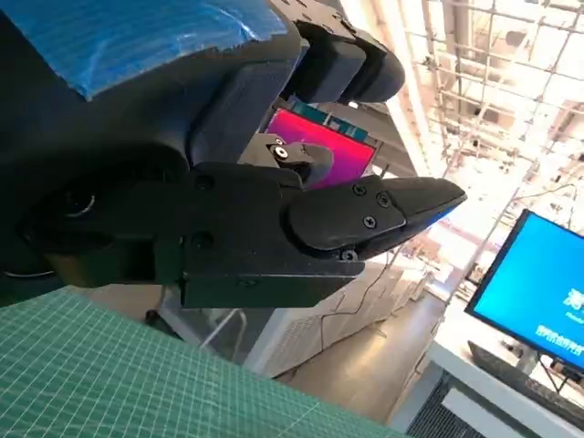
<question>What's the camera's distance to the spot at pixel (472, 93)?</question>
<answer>approx. 411.8 cm</answer>
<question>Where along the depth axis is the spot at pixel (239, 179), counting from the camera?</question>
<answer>approx. 7.7 cm</answer>
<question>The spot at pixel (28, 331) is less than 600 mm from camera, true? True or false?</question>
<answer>true</answer>
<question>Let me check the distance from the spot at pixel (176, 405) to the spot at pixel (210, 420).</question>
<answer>approx. 3.4 cm</answer>
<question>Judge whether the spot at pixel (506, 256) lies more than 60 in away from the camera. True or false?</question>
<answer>false</answer>
